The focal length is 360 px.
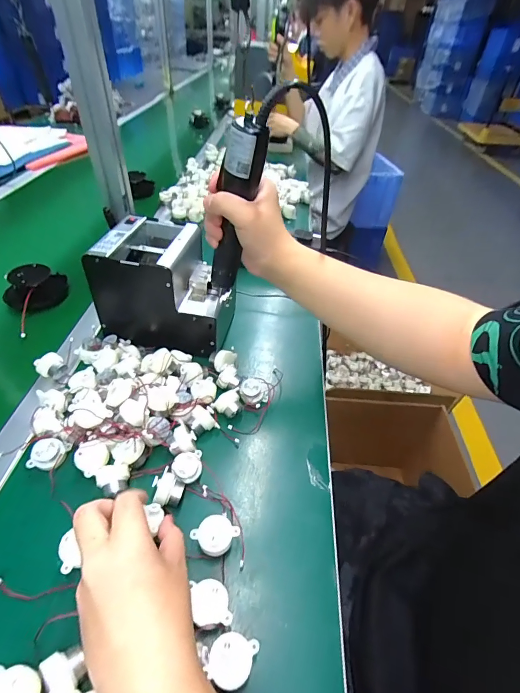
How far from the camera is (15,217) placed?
3.007ft

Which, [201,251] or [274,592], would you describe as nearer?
[274,592]

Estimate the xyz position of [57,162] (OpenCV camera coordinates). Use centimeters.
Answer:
(-56.9, -51.6, 100.9)

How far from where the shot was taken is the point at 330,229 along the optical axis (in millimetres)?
1360

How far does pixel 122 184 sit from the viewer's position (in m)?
0.60

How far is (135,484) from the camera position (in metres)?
0.38

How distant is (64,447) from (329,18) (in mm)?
1270

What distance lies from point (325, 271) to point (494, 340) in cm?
18.6

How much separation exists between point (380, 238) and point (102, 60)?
1658 mm

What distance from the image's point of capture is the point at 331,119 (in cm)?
111.5

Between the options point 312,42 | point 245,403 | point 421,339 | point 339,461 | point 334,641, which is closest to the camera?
point 334,641

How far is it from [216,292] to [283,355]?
13.6 centimetres

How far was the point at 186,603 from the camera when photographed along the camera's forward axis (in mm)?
256

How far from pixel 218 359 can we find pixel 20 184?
0.87m

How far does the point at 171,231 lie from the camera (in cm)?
53.1

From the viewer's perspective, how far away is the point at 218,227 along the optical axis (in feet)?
1.35

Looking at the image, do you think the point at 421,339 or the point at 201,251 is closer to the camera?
the point at 421,339

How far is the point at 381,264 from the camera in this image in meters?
2.02

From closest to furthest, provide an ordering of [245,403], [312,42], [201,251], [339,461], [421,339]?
[421,339] → [245,403] → [201,251] → [339,461] → [312,42]

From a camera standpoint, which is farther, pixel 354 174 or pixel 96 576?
pixel 354 174

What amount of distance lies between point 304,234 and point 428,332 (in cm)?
41.2

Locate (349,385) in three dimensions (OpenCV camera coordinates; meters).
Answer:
(0.294, 0.129, 1.182)

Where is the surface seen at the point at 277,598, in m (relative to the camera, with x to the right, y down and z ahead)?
(0.016, 0.228, 0.324)
